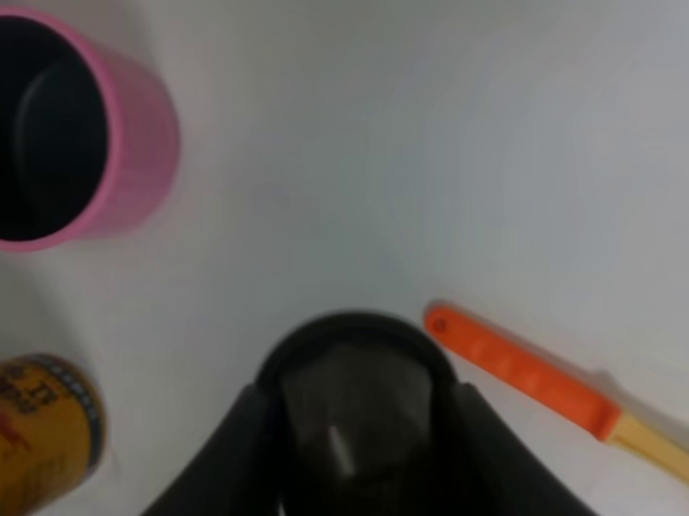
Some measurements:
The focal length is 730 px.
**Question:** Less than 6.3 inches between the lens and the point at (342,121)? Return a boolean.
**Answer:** false

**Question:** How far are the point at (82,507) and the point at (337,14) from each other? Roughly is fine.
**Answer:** 9 inches

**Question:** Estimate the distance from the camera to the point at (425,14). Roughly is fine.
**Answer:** Somewhere near 11 inches.

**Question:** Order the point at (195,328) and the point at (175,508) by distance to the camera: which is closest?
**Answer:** The point at (175,508) sits closer.

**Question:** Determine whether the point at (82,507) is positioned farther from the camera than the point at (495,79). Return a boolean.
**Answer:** true

